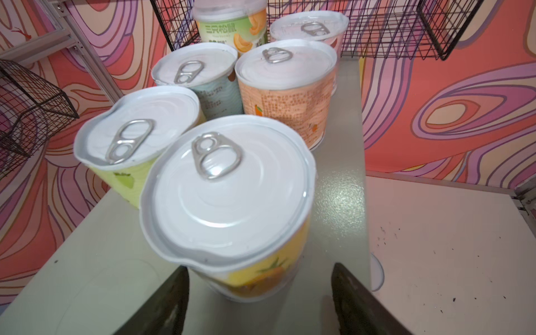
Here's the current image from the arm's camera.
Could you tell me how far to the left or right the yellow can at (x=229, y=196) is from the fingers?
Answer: Left: 10 millimeters
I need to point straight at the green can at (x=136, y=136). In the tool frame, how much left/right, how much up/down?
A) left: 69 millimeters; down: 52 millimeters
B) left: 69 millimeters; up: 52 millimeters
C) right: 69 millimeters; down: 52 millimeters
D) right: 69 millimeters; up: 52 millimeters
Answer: B
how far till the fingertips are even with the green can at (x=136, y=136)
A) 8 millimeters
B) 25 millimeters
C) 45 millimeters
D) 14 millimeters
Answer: C
